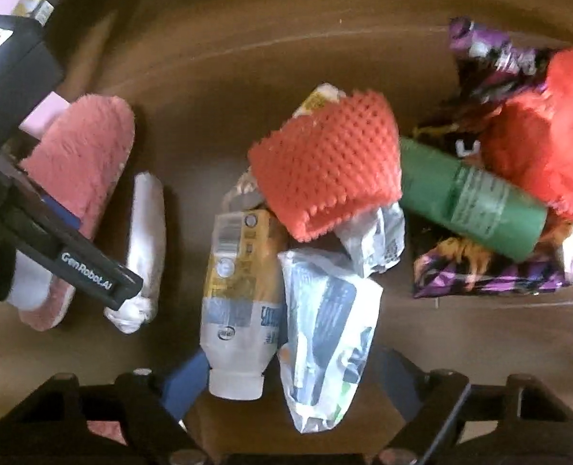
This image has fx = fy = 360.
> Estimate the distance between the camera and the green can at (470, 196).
21 cm.
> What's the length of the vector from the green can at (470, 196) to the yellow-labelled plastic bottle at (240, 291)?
17 cm.
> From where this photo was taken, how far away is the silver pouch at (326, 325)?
22 cm.
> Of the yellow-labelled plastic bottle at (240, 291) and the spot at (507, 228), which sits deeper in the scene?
The yellow-labelled plastic bottle at (240, 291).
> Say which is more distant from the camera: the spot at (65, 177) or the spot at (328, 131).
The spot at (65, 177).
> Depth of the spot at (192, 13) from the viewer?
40 cm.
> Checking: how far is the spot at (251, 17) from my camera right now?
37 cm.
